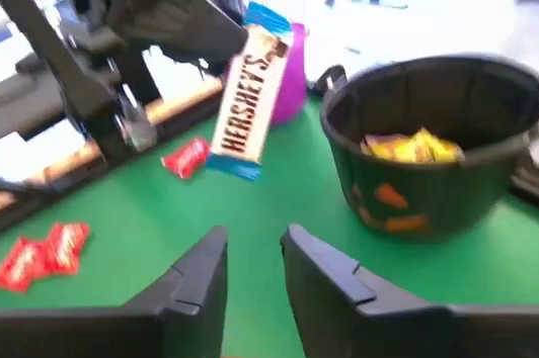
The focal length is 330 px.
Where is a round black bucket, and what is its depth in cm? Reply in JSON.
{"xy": [470, 97], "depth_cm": 34.3}
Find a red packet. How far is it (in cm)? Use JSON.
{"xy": [22, 268], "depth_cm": 49.2}
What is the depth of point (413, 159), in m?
0.329
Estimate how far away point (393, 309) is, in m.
0.056
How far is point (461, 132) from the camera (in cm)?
36.9
